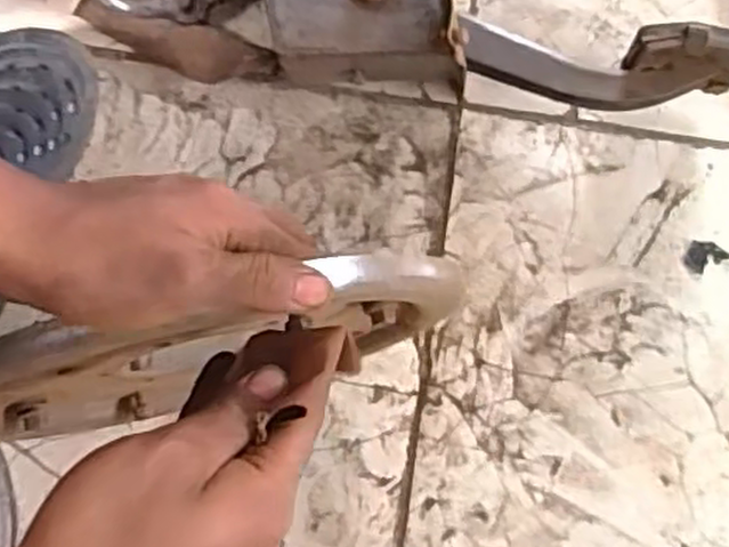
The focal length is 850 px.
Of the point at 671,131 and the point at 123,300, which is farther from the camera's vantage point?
the point at 671,131

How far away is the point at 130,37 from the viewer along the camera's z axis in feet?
2.287

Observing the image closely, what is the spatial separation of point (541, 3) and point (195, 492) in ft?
1.740

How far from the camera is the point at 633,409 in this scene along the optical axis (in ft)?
2.105

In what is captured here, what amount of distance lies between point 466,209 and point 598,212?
106mm

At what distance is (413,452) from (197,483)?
1.148ft

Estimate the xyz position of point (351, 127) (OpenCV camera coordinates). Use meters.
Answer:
(-0.009, -0.119, 0.688)

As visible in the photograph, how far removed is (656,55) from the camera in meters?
0.608

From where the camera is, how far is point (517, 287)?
66.0 cm

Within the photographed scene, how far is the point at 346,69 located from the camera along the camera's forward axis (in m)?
0.643

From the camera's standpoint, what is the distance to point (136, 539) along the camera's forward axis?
0.302 meters

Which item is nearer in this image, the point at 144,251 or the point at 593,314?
the point at 144,251

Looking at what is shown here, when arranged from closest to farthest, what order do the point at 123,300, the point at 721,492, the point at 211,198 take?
the point at 123,300, the point at 211,198, the point at 721,492

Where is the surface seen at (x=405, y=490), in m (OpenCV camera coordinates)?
(0.032, 0.160, 0.640)

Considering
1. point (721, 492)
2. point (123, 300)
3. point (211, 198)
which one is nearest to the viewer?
point (123, 300)

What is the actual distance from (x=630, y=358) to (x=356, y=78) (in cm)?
30.2

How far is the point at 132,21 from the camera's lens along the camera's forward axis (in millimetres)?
693

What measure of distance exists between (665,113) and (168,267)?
48.1cm

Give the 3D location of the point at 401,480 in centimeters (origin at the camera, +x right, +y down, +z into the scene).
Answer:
(2.8, 15.3, 64.2)

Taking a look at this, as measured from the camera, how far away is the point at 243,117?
690mm

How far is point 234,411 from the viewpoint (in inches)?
13.73

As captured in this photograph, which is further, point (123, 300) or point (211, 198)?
point (211, 198)

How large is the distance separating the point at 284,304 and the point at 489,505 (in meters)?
0.342
